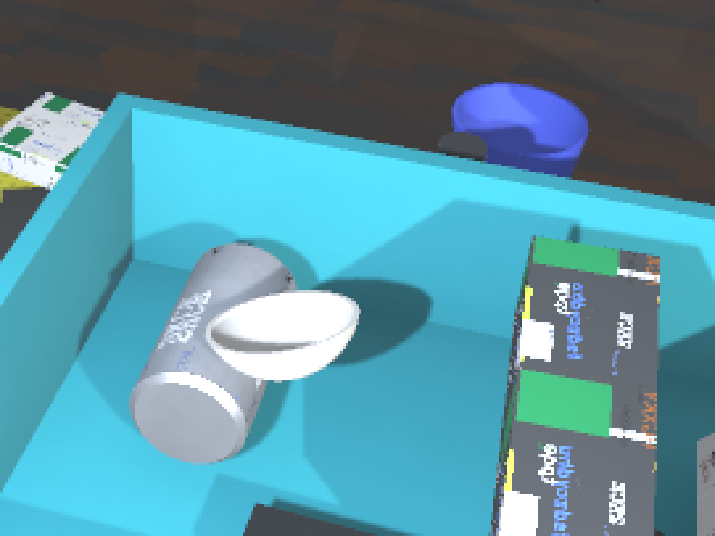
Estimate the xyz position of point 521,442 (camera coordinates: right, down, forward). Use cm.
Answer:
(7.5, 8.0, 62.8)

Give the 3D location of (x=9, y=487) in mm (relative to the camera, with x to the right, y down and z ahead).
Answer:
(-186, 117, 708)

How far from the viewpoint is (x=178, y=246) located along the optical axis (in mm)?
851

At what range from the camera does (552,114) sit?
918 millimetres

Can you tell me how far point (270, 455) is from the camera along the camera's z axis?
0.745 metres

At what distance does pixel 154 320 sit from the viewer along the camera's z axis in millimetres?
820

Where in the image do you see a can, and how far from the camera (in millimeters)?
[191,376], 693 millimeters

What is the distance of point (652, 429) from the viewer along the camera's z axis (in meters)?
0.637

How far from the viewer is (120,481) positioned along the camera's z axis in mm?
719

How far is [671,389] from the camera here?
2.687 ft

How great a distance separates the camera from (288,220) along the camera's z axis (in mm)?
819
